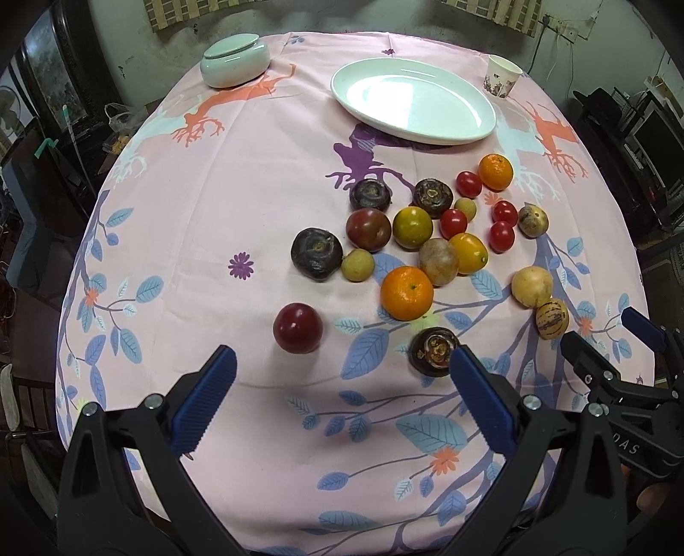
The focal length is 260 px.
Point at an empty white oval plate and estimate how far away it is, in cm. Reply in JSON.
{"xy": [414, 106], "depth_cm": 33.5}
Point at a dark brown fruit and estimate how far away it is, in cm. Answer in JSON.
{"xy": [434, 351], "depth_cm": 19.6}
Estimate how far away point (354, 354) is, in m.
0.212
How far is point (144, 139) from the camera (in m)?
0.314
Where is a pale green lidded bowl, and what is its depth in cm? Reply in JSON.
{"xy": [236, 61], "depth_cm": 32.4}
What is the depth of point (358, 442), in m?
0.182
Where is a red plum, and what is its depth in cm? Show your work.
Location: (298, 328)
Endpoints: (292, 353), (304, 303)
Apparent size = √((304 − 292)² + (353 − 303)²) = 51 px
True size ≈ 4.0 cm
Depth = focal length × true size / apparent size = 260 × 4.0 / 51 = 20.4 cm
